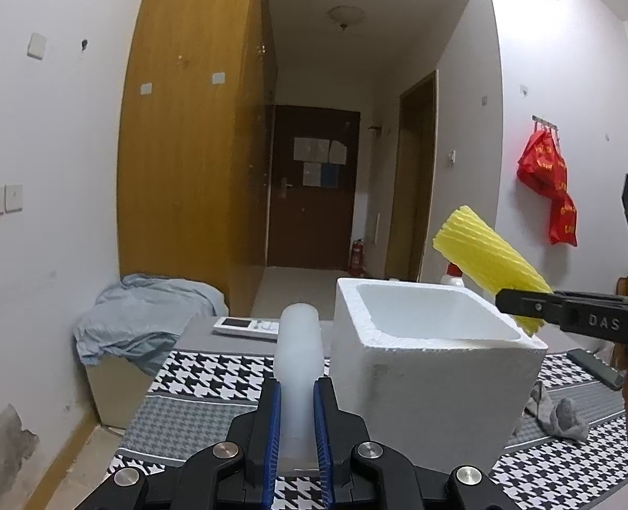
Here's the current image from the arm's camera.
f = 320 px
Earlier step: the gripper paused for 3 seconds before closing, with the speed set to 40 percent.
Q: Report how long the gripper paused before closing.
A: 3 seconds
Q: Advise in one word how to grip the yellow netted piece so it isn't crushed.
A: Gently
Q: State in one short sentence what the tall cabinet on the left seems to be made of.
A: It seems to be made of wood.
Q: How much distance separates the camera from the white styrofoam box at x=425, y=385, in metres?
A: 0.217 meters
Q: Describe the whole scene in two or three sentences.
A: A table with a black and white patterned cloth stands in a room with a hallway behind it leading to a dark door. An open white box sits on the table, with one gripper holding a pale tube in front of it and another holding a yellow netted piece beside it. A tall cabinet stands on the left, and red bags hang on the wall at the right.
Q: Between the remote at x=246, y=327 and the white foam tube at x=297, y=359, how far is it, in metres?
A: 0.453 meters
Q: Work out how far the spot at x=557, y=414 is from the spot at pixel x=405, y=398. I need it in metres.
A: 0.300 meters
